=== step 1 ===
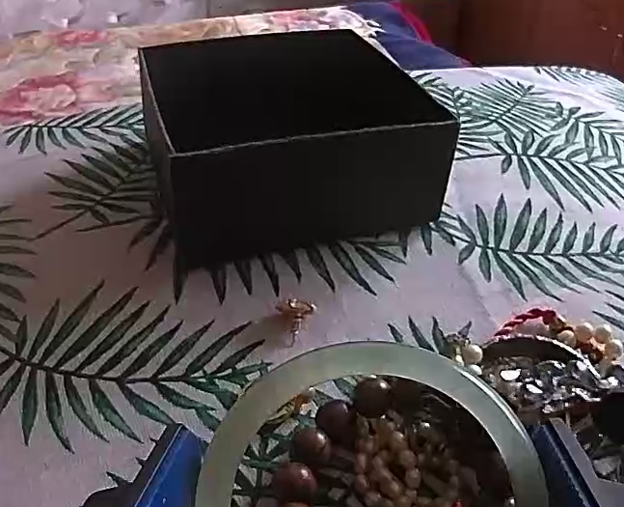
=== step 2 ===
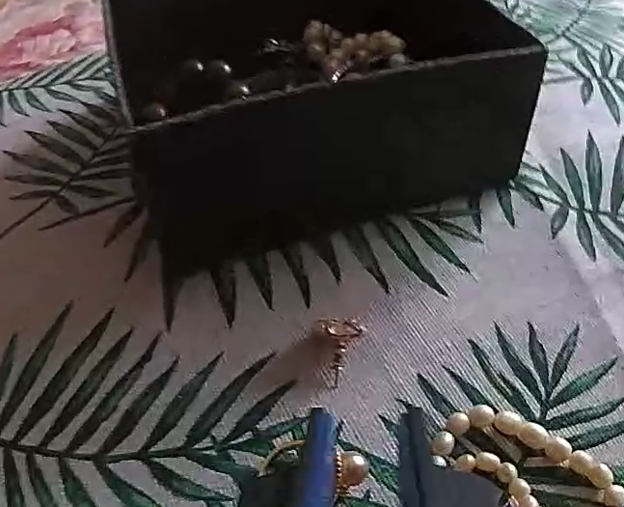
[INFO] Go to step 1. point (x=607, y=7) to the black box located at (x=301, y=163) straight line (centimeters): 149.4
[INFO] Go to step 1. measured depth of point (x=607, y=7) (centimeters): 134.4
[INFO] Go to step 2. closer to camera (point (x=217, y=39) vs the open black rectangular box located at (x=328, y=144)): open black rectangular box located at (x=328, y=144)
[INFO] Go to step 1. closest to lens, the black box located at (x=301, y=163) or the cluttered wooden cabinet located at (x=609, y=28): black box
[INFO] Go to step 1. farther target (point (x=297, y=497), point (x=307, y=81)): point (x=307, y=81)
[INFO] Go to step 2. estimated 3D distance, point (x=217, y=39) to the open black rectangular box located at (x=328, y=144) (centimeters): 11.3
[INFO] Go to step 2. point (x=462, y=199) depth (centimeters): 20.2
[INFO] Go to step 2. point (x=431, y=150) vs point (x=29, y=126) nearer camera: point (x=431, y=150)
